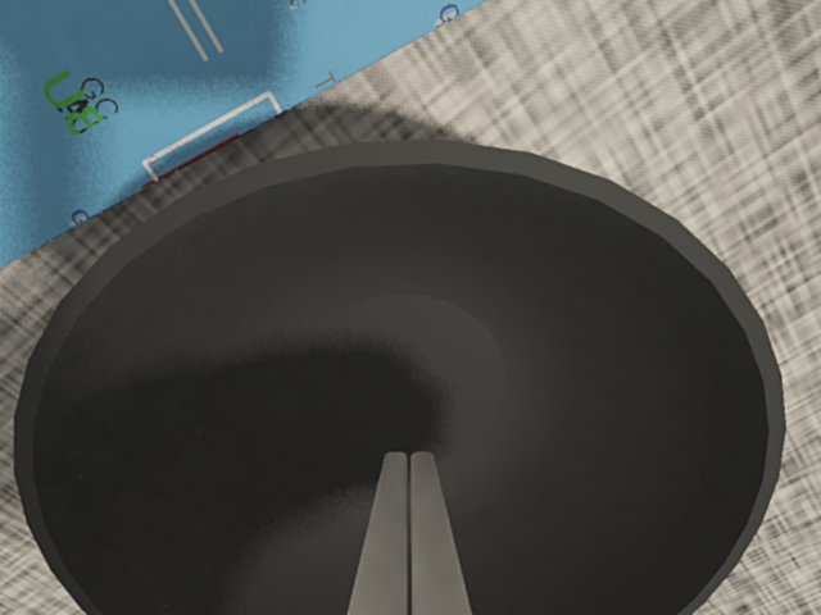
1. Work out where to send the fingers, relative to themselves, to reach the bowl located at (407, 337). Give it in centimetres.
left by 0.0; up by 2.4; forward by 2.3
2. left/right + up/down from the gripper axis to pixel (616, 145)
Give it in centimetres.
right by 4.7; up by 7.0
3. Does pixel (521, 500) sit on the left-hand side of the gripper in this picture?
no
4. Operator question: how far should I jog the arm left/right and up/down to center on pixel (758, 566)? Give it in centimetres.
right by 12.5; down by 7.5
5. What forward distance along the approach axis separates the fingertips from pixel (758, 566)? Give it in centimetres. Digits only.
3.3
